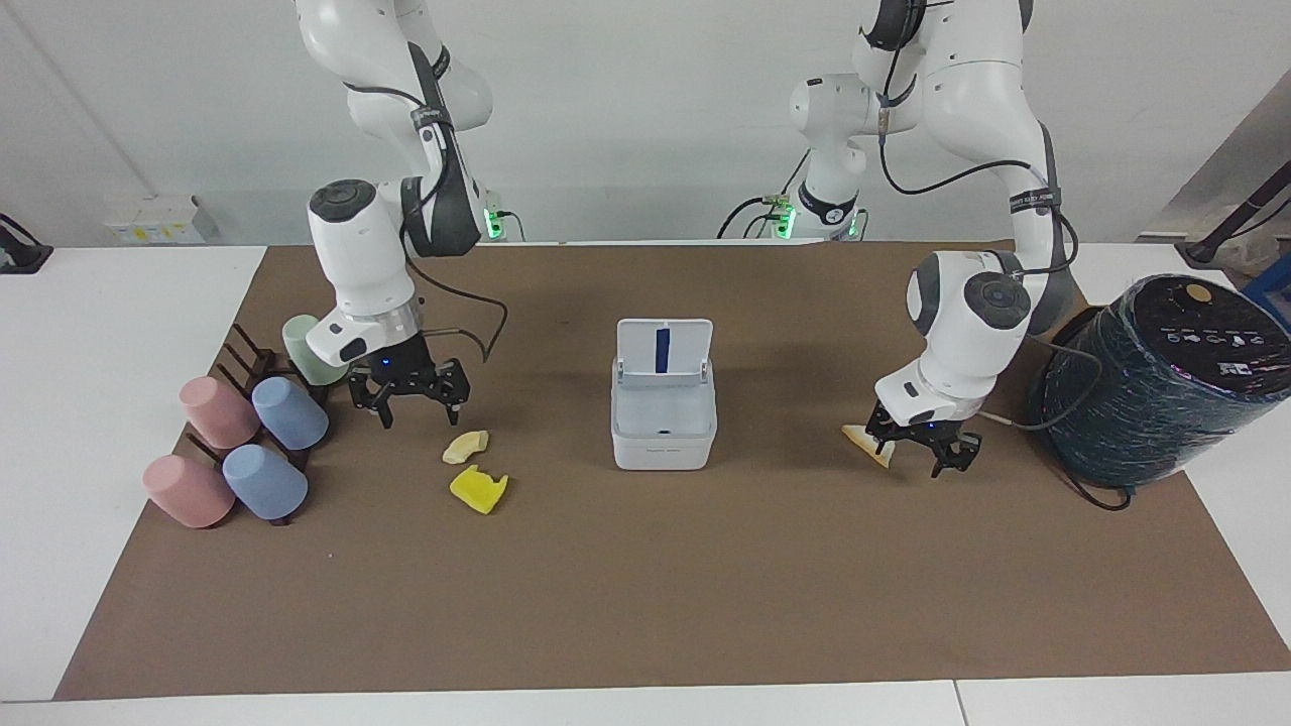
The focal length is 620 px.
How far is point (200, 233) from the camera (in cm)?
191.1
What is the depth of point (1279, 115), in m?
2.052
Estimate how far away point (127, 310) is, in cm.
111.3
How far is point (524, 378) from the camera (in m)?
1.049
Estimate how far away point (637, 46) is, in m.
1.560
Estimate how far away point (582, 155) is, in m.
1.823
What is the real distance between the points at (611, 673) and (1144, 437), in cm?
78.6
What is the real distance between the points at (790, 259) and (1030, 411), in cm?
49.5
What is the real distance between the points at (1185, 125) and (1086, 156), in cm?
25.8
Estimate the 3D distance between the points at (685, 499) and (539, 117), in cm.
122.9
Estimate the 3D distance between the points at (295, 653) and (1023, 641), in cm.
95.1
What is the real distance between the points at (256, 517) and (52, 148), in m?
1.576
